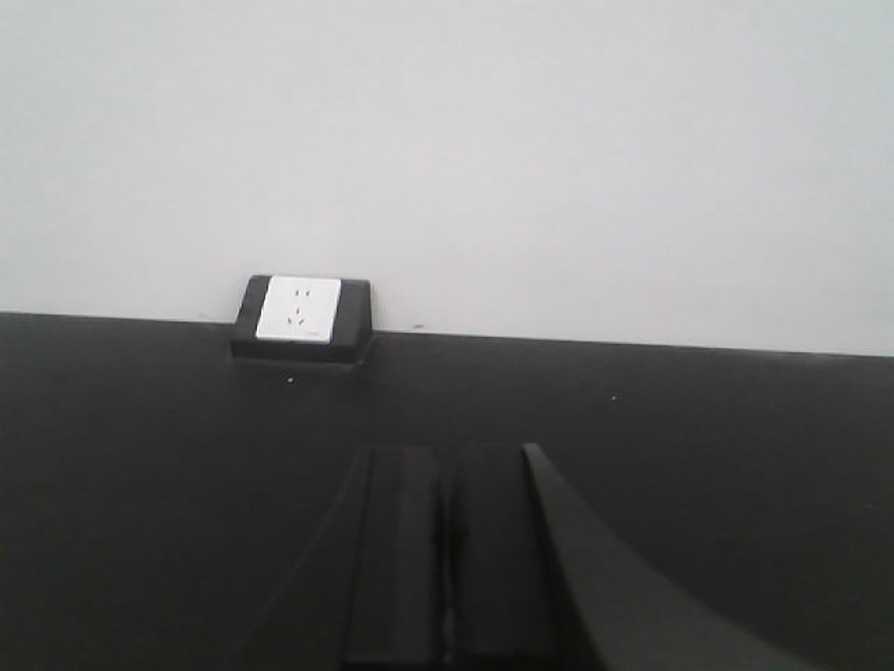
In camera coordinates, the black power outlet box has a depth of eight hundred two millimetres.
